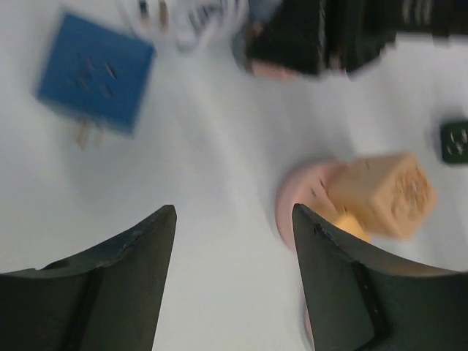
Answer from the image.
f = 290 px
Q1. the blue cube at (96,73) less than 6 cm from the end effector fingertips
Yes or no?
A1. no

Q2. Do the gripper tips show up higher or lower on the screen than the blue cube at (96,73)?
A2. lower

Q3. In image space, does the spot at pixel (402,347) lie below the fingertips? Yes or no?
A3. yes

